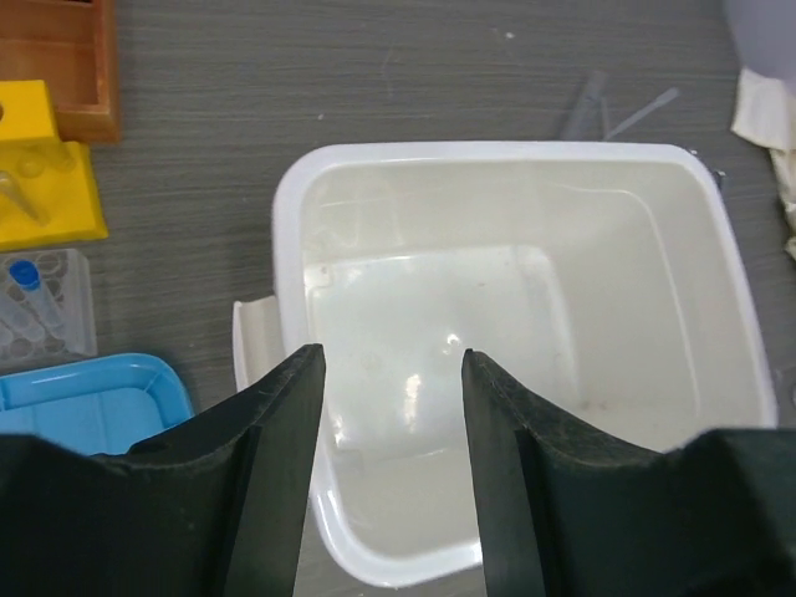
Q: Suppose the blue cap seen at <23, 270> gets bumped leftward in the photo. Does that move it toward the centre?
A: No.
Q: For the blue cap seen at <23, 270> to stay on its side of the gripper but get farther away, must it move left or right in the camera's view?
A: Left.
